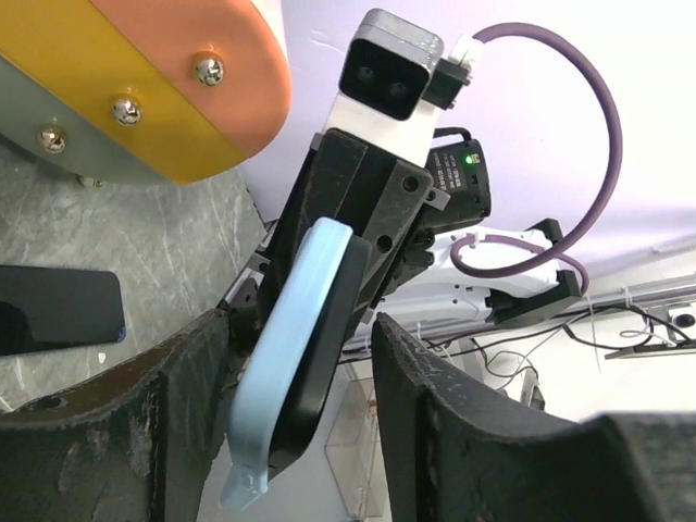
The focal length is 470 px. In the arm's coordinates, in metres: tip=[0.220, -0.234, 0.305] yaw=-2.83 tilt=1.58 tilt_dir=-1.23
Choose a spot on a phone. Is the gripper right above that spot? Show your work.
Phone: pixel (38, 309)
Where the gripper would land: (298, 318)
Gap right in the image ≈ 0.069 m (measured parallel to the ground, though from here the point appears left of the landing spot)
Gap up in the image ≈ 0.134 m
Image right, in the arm's axes = (cos(yaw), sin(yaw)) = (cos(-2.83), sin(-2.83)) = (-0.952, -0.307)
Image up, in the arm's axes = (-sin(yaw), cos(yaw)) = (0.307, -0.952)
Move = gap right × image right + gap up × image up = 0.069 × (-0.952, -0.307) + 0.134 × (0.307, -0.952) = (-0.025, -0.149) m
New position = tip + move = (0.220, -0.234) + (-0.025, -0.149) = (0.195, -0.383) m
Distance to move = √((-0.025)² + (-0.149)²) = 0.151 m
Lined up (within 0.02 m)? 0.151 ≥ 0.02, so no
